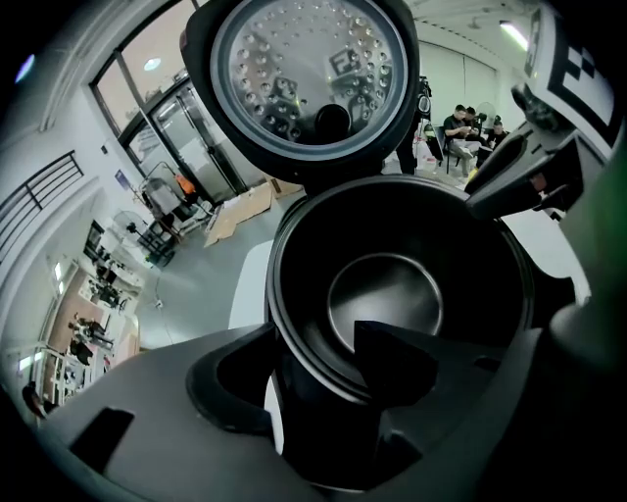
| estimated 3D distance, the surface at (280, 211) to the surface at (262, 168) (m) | 1.9 |
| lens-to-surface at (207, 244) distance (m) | 2.1 |
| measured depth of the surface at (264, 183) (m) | 2.8 |
